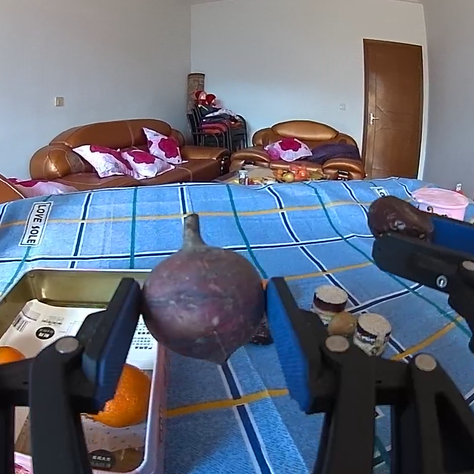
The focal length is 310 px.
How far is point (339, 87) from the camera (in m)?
3.737
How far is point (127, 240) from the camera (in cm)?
41.7
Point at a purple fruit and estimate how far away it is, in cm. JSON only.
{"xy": [204, 297], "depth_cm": 10.1}
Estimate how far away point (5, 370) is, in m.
0.064
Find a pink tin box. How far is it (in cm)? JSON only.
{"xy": [432, 199], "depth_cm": 38.7}
